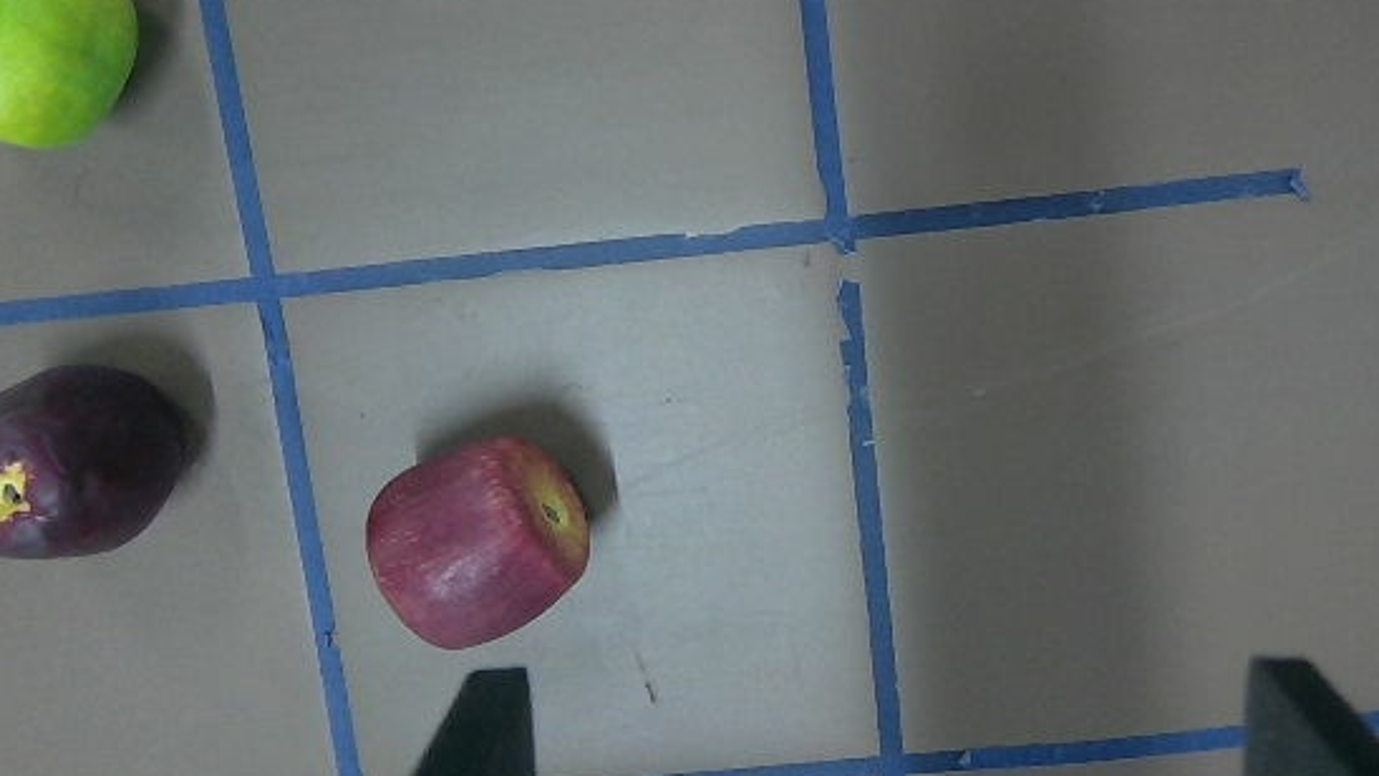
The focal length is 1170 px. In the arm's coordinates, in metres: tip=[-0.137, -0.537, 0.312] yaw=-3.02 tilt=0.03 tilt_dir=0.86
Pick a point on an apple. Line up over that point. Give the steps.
Apple: pixel (59, 26)
Going straight down, the gripper lands at: (842, 304)
Offset right in the picture ~ -0.278 m
Offset up in the picture ~ 0.115 m
Picture right, in the arm's axes = (cos(yaw), sin(yaw)) = (cos(-3.02), sin(-3.02)) = (-0.993, -0.121)
Picture up, in the arm's axes = (-sin(yaw), cos(yaw)) = (0.121, -0.993)
Move = offset right * picture right + offset up * picture up = -0.278 * (-0.993, -0.121) + 0.115 * (0.121, -0.993) = (0.290, -0.081) m
Target = tip + move = (-0.137, -0.537) + (0.290, -0.081) = (0.153, -0.618) m
Length of the move = sqrt(0.290**2 + (-0.081)**2) = 0.301 m
Lined up before the move (within 0.02 m)? 0.301 >= 0.02, so no
